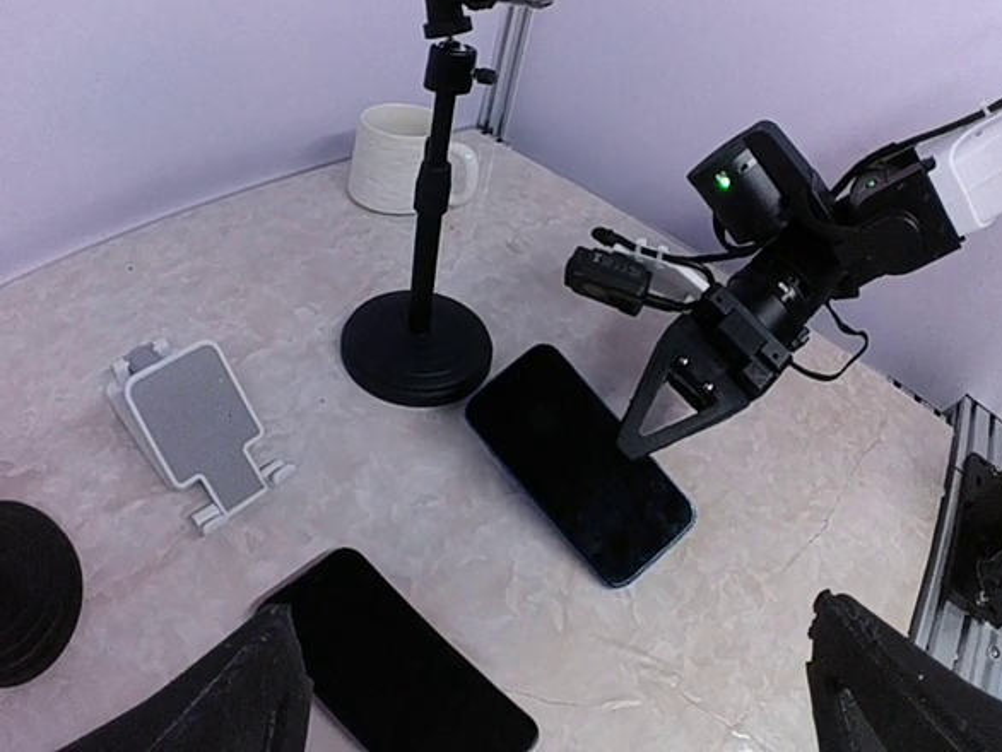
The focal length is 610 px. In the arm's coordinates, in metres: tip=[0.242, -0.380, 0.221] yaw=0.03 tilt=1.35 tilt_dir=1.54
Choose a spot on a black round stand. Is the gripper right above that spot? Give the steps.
Black round stand: at (435, 368)
Where the gripper would land: below the image
Offset right in the image ≈ -0.035 m
Offset up in the image ≈ 0.270 m
Image right, in the arm's axes = (cos(yaw), sin(yaw)) = (cos(0.03), sin(0.03)) = (1.000, 0.030)
Image up, in the arm's axes = (-sin(yaw), cos(yaw)) = (-0.030, 1.000)
Move = offset right * image right + offset up * image up = -0.035 * (1.000, 0.030) + 0.270 * (-0.030, 1.000) = (-0.043, 0.269) m
Goal = tip + move = (0.242, -0.380) + (-0.043, 0.269) = (0.199, -0.111) m
Length of the move = sqrt((-0.043)^2 + 0.269^2) = 0.272 m
Lined up (within 0.02 m)? 0.272 >= 0.02, so no
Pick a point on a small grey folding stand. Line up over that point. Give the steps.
Small grey folding stand: at (180, 402)
Where the gripper would land: below the image
Offset right in the image ≈ -0.174 m
Offset up in the image ≈ 0.167 m
Image right, in the arm's axes = (cos(yaw), sin(yaw)) = (cos(0.03), sin(0.03)) = (1.000, 0.030)
Image up, in the arm's axes = (-sin(yaw), cos(yaw)) = (-0.030, 1.000)
Move = offset right * image right + offset up * image up = -0.174 * (1.000, 0.030) + 0.167 * (-0.030, 1.000) = (-0.179, 0.162) m
Goal = tip + move = (0.242, -0.380) + (-0.179, 0.162) = (0.063, -0.218) m
Length of the move = sqrt((-0.179)^2 + 0.162^2) = 0.241 m
Already lined up (within 0.02 m)? 0.241 >= 0.02, so no
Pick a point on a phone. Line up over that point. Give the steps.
Phone: at (541, 419)
Where the gripper would land: below the image
Offset right in the image ≈ 0.034 m
Offset up in the image ≈ 0.210 m
Image right, in the arm's axes = (cos(yaw), sin(yaw)) = (cos(0.03), sin(0.03)) = (1.000, 0.030)
Image up, in the arm's axes = (-sin(yaw), cos(yaw)) = (-0.030, 1.000)
Move = offset right * image right + offset up * image up = 0.034 * (1.000, 0.030) + 0.210 * (-0.030, 1.000) = (0.028, 0.211) m
Goal = tip + move = (0.242, -0.380) + (0.028, 0.211) = (0.270, -0.169) m
Length of the move = sqrt(0.028^2 + 0.211^2) = 0.213 m
Already lined up (within 0.02 m)? 0.213 >= 0.02, so no
